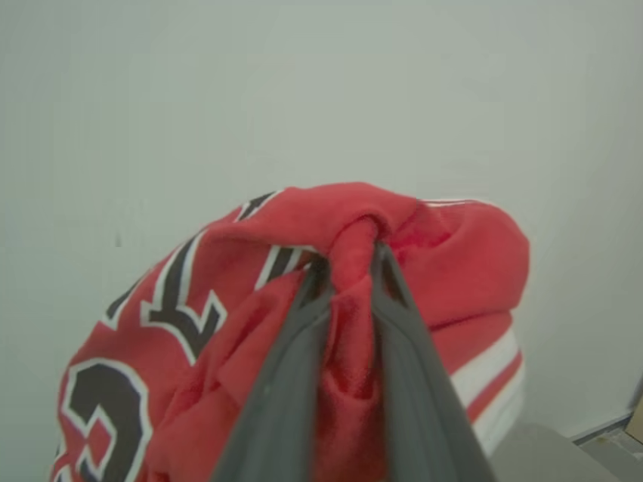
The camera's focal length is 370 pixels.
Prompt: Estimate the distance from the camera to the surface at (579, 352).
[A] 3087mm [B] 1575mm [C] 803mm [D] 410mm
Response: [C]

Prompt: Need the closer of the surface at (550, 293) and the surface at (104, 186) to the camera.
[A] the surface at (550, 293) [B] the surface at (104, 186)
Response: [B]

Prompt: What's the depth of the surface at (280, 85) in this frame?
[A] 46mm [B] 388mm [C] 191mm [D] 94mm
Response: [B]

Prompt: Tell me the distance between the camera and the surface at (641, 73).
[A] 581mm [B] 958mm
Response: [A]

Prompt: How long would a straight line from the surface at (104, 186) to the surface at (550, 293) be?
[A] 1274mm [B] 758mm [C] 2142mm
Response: [B]

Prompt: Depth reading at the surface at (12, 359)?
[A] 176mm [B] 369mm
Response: [B]

